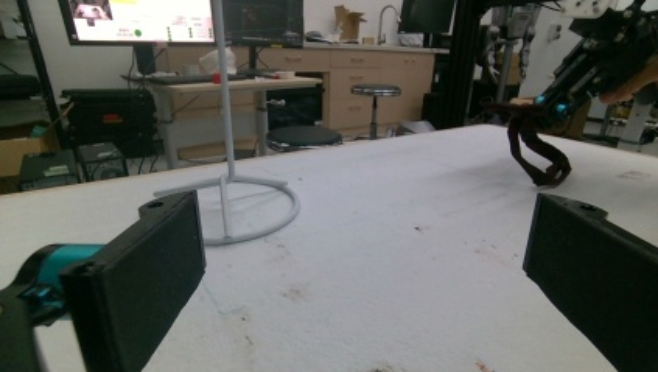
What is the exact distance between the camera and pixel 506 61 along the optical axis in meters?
3.416

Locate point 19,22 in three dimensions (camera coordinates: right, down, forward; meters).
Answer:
(-2.003, -1.058, 2.187)

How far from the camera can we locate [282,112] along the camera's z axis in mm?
2857

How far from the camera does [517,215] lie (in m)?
0.311

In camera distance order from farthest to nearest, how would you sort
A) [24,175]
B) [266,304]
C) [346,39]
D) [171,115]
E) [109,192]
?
[346,39] > [171,115] > [24,175] > [109,192] > [266,304]

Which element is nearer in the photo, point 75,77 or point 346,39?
point 75,77

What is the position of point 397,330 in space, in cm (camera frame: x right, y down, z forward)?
(3.7, 7.7, 18.0)

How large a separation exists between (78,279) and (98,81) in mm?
3165

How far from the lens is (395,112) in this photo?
350.5 centimetres

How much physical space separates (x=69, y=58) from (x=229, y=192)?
291.1cm

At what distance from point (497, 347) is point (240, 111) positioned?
6.592 feet

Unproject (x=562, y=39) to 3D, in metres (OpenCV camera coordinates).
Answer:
(2.594, -1.627, 3.719)

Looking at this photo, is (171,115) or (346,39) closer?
(171,115)

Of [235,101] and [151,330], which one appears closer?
[151,330]

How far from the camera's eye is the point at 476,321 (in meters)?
0.187

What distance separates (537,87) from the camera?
3.852 metres

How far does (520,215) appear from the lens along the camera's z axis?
311 mm

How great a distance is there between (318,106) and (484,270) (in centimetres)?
292.2

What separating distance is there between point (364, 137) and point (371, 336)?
3.165m

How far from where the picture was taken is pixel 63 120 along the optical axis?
225.6 centimetres

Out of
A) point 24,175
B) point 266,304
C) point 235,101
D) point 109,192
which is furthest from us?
point 235,101

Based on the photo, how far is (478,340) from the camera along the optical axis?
174mm

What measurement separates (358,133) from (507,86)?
5.717 feet
